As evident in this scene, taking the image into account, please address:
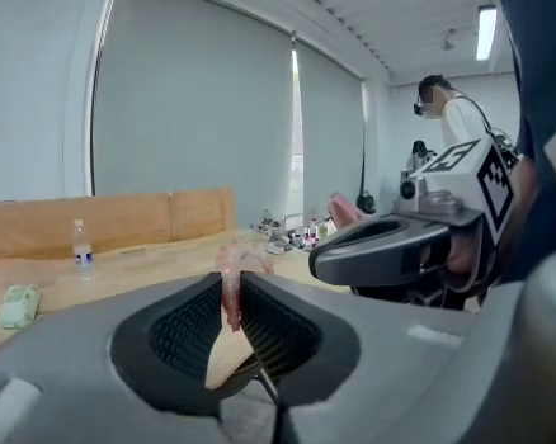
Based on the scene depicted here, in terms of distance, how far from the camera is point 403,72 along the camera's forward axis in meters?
2.990

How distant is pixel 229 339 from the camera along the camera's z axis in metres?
0.440

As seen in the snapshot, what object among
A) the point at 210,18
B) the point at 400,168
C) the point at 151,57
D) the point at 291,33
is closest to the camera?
the point at 151,57

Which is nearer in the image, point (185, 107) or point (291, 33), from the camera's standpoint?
point (185, 107)

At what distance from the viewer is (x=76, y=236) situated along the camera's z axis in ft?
1.471

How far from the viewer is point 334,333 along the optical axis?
0.061 m

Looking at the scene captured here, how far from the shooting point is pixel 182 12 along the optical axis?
76.6 cm

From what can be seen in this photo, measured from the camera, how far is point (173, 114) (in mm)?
1011

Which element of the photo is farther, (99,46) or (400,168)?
(400,168)

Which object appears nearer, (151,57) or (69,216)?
(69,216)

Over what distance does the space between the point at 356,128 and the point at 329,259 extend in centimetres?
335.3

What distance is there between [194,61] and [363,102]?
308.0 centimetres

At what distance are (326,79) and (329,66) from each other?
0.241m

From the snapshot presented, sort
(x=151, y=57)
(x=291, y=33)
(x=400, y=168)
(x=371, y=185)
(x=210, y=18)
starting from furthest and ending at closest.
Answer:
(x=400, y=168) > (x=371, y=185) > (x=291, y=33) > (x=210, y=18) > (x=151, y=57)

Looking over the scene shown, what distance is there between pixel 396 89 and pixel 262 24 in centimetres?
346.9

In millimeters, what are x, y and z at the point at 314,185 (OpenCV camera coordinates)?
(438, -421, 2289)

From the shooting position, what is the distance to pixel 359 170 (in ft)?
10.400

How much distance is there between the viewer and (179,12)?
29.69 inches

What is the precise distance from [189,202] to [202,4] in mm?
1638

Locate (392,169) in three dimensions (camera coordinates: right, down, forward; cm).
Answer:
(239.5, -97.5, 370.5)

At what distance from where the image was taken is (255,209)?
5.716ft

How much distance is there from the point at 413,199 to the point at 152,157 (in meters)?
1.293

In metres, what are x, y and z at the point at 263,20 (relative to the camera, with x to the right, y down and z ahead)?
(-0.033, -1.931, 1.243)
